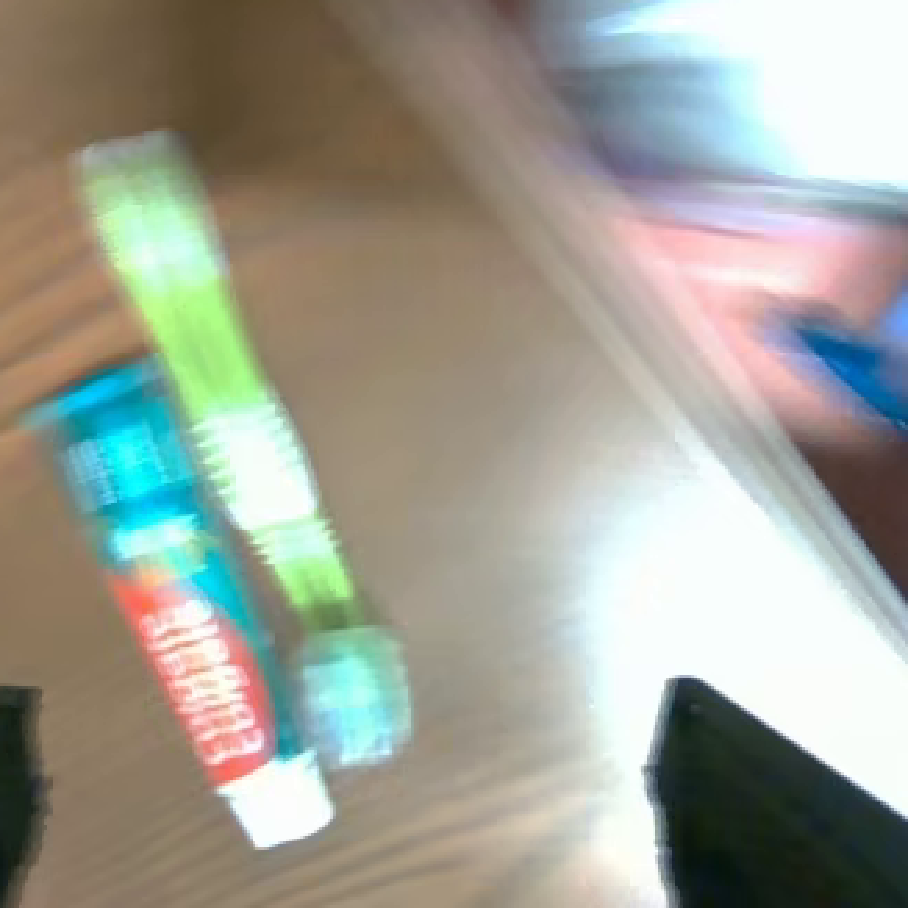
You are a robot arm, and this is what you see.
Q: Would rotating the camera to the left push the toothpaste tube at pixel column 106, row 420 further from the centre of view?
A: No
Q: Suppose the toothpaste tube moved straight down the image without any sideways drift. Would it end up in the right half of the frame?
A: No
